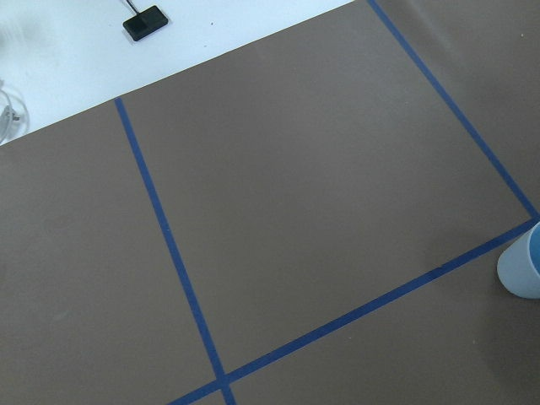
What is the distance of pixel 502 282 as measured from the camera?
432 millimetres

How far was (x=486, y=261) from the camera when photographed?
44.9cm

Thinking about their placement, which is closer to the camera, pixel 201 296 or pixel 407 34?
pixel 201 296

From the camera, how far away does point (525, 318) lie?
426 mm

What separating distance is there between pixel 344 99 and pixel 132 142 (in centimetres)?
29.3

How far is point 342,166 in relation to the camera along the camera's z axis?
49.8 centimetres

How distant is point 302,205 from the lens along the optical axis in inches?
19.01

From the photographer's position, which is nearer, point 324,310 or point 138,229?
point 324,310

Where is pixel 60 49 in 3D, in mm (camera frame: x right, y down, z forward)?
(-338, -250, 630)

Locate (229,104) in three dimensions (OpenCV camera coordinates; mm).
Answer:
(-56, -138, 539)

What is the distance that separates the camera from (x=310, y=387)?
41.3cm

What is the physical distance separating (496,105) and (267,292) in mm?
389

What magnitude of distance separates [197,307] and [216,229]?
0.09 m

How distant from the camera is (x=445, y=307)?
434 mm

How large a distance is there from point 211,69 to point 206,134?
0.11 metres

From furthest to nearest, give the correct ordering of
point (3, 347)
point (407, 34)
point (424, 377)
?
1. point (407, 34)
2. point (3, 347)
3. point (424, 377)

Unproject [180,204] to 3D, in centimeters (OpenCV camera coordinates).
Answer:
(-11.3, 0.1, 49.1)

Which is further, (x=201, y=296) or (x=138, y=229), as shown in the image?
(x=138, y=229)

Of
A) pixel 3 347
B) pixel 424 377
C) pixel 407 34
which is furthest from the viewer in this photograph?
pixel 407 34

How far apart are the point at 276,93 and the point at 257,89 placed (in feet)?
0.09

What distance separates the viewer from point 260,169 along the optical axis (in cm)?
50.3

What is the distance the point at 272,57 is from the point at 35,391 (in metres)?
0.51

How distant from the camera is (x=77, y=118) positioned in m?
0.54
